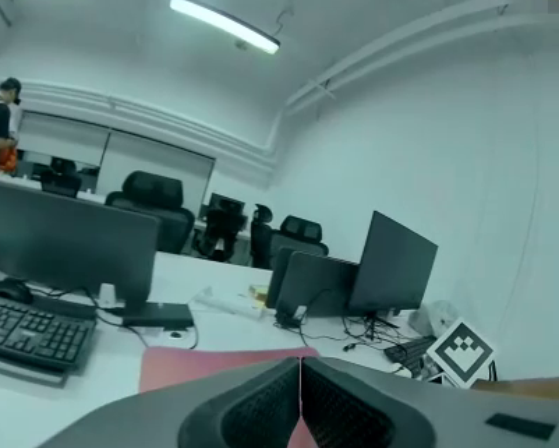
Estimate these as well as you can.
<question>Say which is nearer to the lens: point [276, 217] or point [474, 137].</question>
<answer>point [474, 137]</answer>
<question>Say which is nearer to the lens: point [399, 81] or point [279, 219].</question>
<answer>point [399, 81]</answer>
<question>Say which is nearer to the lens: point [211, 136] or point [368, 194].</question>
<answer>point [368, 194]</answer>
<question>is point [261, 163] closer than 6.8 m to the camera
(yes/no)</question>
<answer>Yes.</answer>
